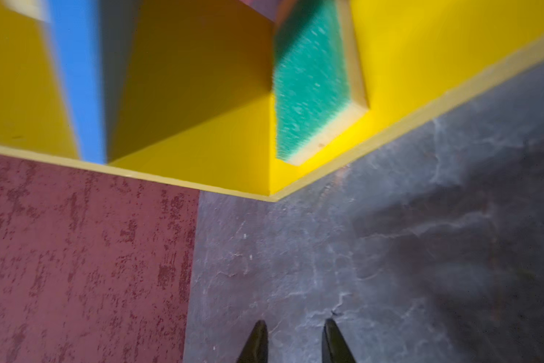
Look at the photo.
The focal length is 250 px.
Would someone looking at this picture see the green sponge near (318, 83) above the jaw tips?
Yes

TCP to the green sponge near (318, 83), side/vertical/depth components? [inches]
Right: 1 inch, up: 3 inches and forward: 4 inches

